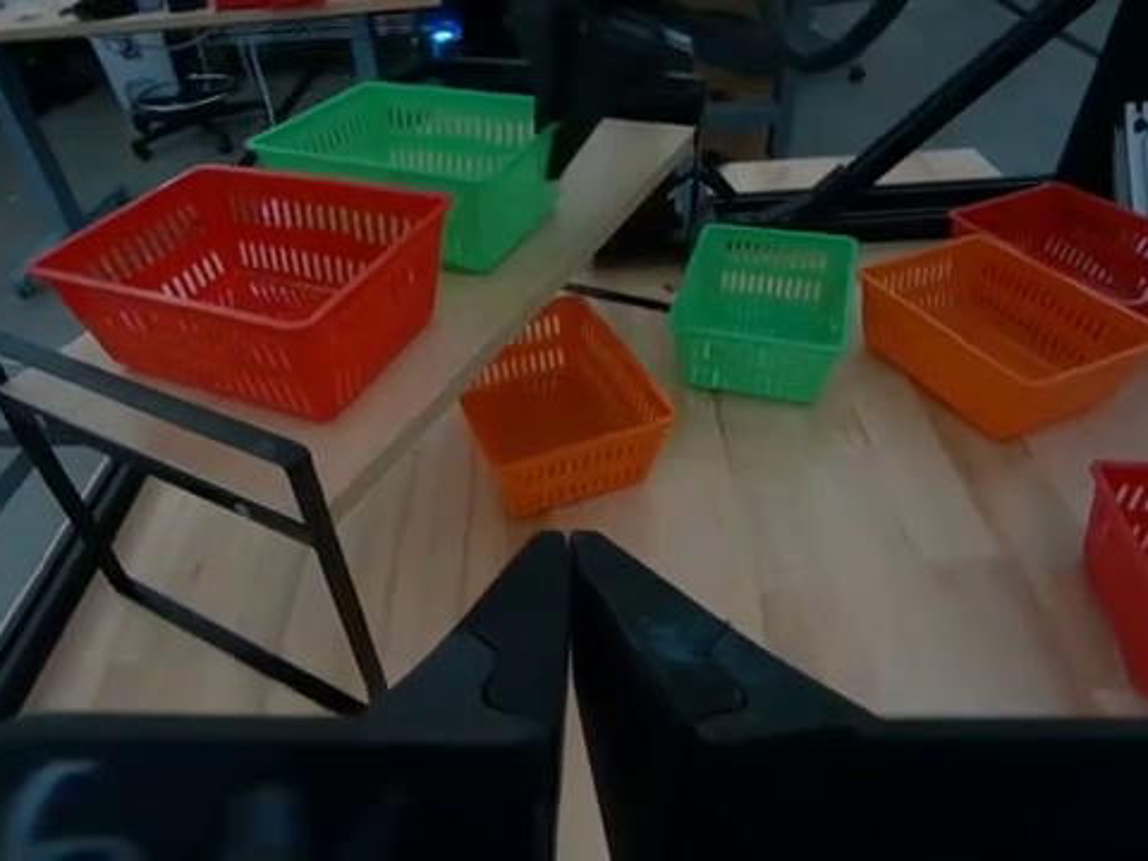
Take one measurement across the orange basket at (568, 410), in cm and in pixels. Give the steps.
True size ≈ 11.3 cm
Edge pixels: (494, 469), (635, 361)
Size in pixels = √((635 − 494)² + (469 − 361)²) = 178 px
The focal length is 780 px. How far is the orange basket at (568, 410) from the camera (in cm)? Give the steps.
Distance from the camera = focal length × true size / size in pixels = 780 × 11.3 / 178 = 49.5 cm
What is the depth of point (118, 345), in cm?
33.4
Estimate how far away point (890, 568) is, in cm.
42.1
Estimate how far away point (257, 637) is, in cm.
41.9
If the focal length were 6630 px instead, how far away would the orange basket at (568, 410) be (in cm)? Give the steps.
Distance from the camera = focal length × true size / size in pixels = 6630 × 11.3 / 178 = 420.9 cm
